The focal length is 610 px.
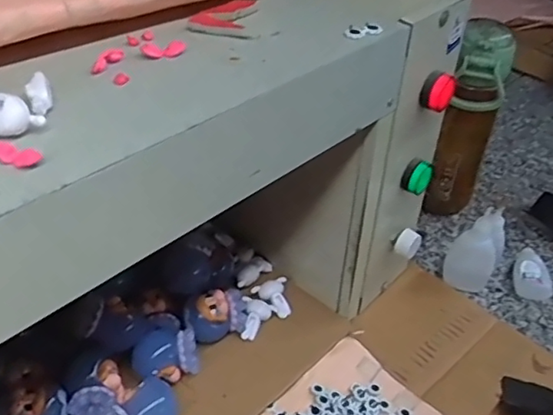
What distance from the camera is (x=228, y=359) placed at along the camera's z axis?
19.45 inches

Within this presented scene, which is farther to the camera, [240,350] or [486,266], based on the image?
[486,266]

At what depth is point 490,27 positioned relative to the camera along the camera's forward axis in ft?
1.83

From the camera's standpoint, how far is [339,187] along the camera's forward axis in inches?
19.17

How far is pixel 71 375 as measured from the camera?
0.45 metres

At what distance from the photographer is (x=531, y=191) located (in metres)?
0.71

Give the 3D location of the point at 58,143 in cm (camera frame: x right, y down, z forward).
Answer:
(-9.5, -2.8, 26.6)

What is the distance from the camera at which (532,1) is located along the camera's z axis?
1.04 m

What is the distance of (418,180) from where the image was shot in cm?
48.9

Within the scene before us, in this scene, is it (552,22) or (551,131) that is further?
(552,22)

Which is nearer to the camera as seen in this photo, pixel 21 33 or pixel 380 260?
pixel 21 33

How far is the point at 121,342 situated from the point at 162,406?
2.42 inches

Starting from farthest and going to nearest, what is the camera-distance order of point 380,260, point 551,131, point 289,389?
point 551,131, point 380,260, point 289,389

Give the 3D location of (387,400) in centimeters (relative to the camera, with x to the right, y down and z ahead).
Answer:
(8.8, 15.4, 48.3)

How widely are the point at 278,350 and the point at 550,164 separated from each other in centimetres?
44.5

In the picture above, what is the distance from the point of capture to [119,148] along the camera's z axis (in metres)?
0.27

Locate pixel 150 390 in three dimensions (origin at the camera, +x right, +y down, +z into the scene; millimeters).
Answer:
(-89, 130, 430)

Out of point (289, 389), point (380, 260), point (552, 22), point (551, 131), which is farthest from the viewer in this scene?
point (552, 22)

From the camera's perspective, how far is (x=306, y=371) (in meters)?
0.50

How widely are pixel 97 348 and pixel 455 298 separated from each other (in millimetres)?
330

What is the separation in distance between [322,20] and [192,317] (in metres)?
0.25

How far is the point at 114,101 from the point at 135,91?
0.047 ft

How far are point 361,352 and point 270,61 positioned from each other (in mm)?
277
